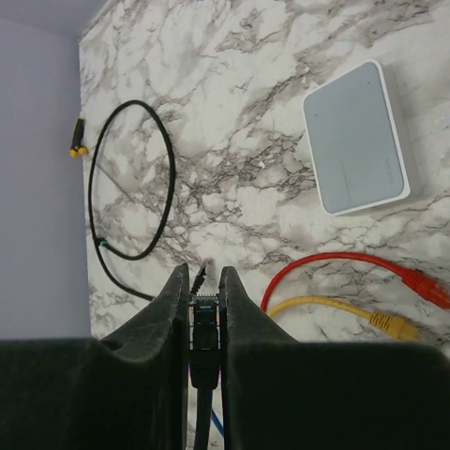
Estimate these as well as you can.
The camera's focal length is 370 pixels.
Operator: If you guide a person facing the camera toward the white box at (356, 140) by clock directions, with 12 straight ahead, is it closer to 3 o'clock or 9 o'clock?
A. 3 o'clock
B. 9 o'clock
Robot: B.
Operator: To tow the white box at (356, 140) further from the centre of the photo, which side of it should the rope be tied to, right or left?
A. right
B. left
Robot: A.
